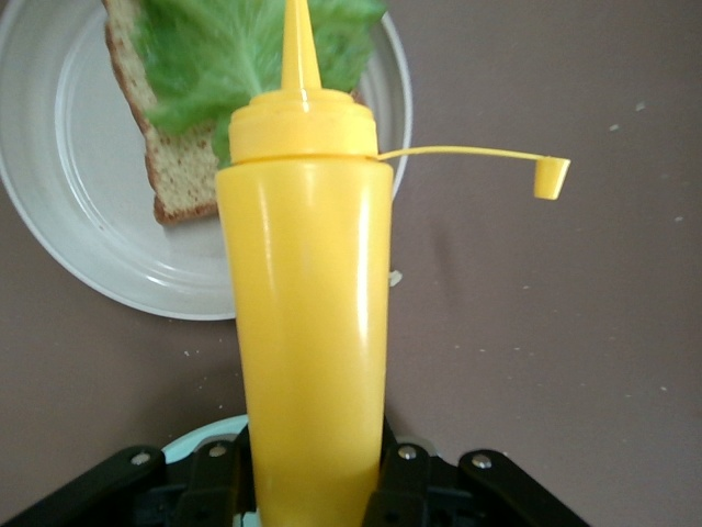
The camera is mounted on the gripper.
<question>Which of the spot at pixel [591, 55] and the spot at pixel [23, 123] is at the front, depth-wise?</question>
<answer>The spot at pixel [23, 123].</answer>
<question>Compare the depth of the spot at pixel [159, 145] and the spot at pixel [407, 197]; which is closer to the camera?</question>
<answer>The spot at pixel [159, 145].</answer>
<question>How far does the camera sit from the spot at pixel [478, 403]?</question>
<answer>0.241 metres.</answer>
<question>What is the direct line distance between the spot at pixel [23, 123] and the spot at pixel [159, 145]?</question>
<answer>0.069 metres.</answer>
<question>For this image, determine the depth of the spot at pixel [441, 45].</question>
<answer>0.232 metres.</answer>
